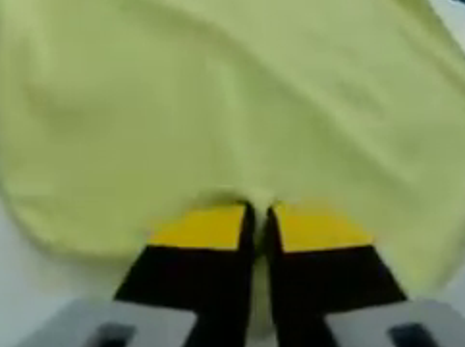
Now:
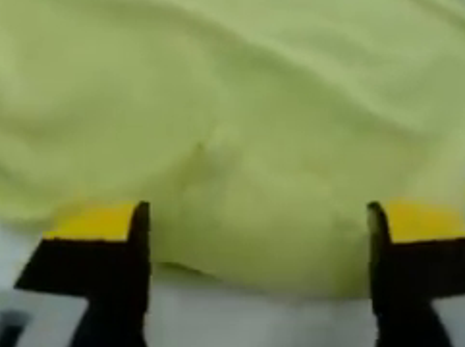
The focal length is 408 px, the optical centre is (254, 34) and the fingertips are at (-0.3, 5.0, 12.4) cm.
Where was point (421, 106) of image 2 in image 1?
[419, 165]
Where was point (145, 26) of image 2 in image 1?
[183, 39]
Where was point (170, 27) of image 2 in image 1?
[206, 46]
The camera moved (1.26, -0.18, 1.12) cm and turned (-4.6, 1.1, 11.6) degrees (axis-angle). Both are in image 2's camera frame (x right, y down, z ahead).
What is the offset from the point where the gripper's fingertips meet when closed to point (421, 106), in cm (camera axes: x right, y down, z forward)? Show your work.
Same point in image 1: (419, 165)
Lens distortion: too large to triangulate
Depth by eye ~ 23.1 cm
Right of the camera ~ 10.2 cm
Down from the camera ~ 4.4 cm
From the fingertips = (right, down, depth) - fingertips = (10.2, 4.4, 23.1) - (-0.3, 5.0, 12.4) = (10.5, -0.6, 10.7) cm
Between the fingers? no
